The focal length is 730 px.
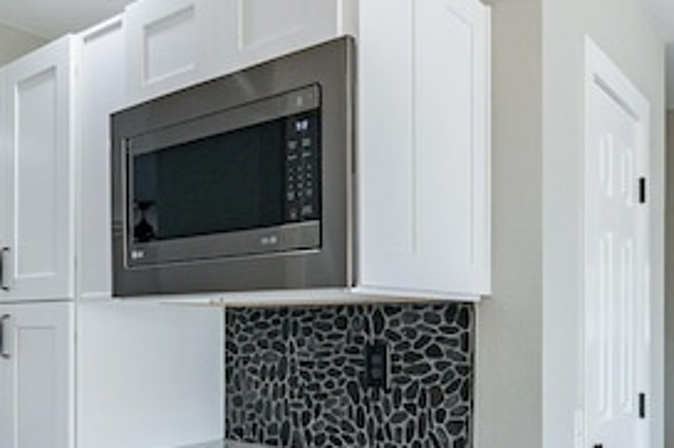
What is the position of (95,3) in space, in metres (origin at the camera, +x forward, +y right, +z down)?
(2.79, -0.92, -0.81)

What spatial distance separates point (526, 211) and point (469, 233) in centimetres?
16

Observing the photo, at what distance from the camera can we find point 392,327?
214 centimetres

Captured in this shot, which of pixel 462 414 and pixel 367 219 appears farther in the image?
pixel 462 414

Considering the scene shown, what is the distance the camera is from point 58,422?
2.04 meters

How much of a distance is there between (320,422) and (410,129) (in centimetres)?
102

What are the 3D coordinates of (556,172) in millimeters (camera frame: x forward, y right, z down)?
(2042, 573, -124)

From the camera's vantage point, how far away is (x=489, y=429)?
192 centimetres

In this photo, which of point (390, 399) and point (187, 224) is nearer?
point (187, 224)

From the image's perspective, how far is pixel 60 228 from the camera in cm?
217

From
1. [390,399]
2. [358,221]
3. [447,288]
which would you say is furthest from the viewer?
[390,399]

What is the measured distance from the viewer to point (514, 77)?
204 cm

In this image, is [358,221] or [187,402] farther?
[187,402]

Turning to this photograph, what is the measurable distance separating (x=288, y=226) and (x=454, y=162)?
53 cm

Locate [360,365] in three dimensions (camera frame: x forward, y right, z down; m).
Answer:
(2.20, 0.07, 0.44)

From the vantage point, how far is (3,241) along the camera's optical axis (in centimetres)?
235

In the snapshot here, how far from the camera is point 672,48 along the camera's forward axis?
3.40m

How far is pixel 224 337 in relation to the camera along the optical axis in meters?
2.54

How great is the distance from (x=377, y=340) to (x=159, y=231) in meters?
0.73

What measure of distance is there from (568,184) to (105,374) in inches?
57.1

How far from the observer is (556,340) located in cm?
197

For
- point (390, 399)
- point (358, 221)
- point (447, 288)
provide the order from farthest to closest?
point (390, 399)
point (447, 288)
point (358, 221)

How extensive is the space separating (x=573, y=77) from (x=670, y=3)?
100 centimetres
